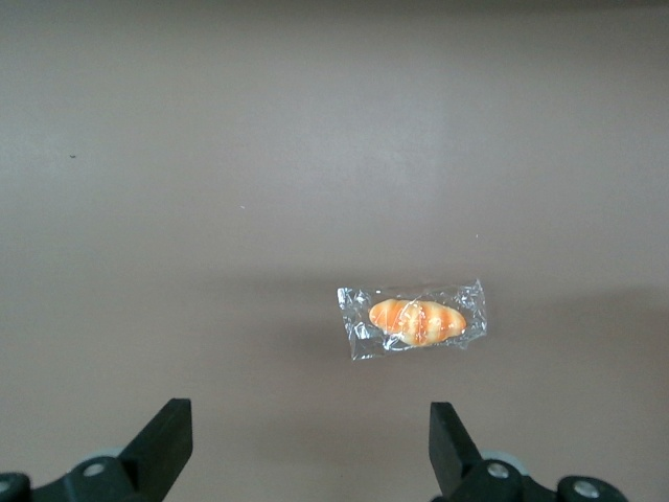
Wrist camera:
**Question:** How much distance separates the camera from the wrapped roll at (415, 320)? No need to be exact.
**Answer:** 550mm.

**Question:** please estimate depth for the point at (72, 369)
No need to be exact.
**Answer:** 627mm.

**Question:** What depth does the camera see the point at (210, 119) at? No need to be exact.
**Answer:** 566mm.

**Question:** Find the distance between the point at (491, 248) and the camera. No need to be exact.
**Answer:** 565mm.

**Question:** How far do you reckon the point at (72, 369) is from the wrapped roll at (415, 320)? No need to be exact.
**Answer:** 532mm.

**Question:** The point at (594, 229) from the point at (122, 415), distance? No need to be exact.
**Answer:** 751mm.

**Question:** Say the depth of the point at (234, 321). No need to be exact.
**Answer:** 602mm.

